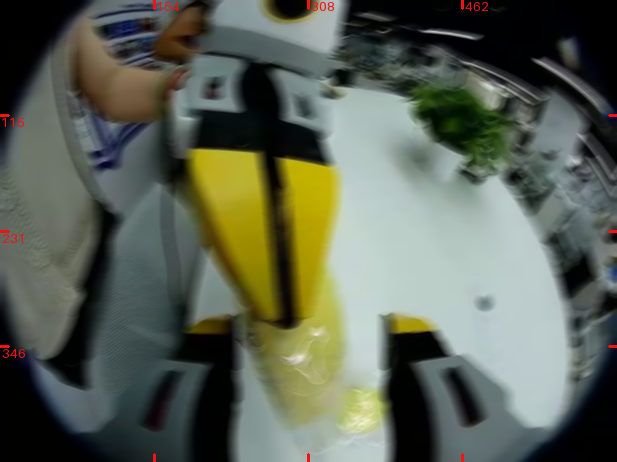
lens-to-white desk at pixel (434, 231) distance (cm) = 43.1
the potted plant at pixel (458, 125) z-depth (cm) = 38.5
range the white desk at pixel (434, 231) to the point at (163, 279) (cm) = 59.1
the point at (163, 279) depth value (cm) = 29.0
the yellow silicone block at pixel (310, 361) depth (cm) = 6.9
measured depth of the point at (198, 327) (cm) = 8.3
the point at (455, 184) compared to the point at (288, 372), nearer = point at (288, 372)
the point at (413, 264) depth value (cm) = 37.7
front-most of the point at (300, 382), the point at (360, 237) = point at (300, 382)
